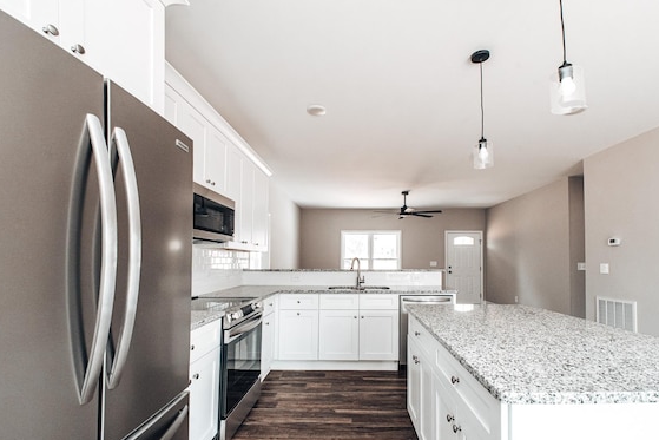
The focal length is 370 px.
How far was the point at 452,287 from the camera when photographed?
30.6ft

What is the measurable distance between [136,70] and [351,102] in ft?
6.33

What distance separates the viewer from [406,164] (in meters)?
4.95

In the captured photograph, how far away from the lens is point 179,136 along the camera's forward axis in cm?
127

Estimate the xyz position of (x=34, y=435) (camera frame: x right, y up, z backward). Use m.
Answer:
(-0.54, -0.40, -0.69)

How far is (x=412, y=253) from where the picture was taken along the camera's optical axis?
9382mm

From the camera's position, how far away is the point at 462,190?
6.90 meters

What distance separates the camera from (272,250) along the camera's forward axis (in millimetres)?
6453

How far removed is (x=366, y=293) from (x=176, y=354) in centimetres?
298

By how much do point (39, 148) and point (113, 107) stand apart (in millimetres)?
251

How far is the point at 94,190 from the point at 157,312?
17.5 inches

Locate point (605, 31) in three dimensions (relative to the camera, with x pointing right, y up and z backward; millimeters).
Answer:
(1511, 1032, -1954)

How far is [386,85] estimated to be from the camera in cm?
266

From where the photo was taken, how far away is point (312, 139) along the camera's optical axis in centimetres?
397

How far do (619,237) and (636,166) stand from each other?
2.54ft

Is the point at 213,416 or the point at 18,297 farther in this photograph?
the point at 213,416

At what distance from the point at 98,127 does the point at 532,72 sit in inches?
102

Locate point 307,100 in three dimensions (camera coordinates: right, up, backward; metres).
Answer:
(-0.18, 0.96, -2.97)

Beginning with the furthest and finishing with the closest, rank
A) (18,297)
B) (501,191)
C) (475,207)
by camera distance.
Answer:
(475,207), (501,191), (18,297)

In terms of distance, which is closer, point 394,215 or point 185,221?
point 185,221

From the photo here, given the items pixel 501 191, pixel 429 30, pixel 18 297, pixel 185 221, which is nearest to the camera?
pixel 18 297

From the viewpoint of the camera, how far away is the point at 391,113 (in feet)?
10.5

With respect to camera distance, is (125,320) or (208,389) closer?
(125,320)
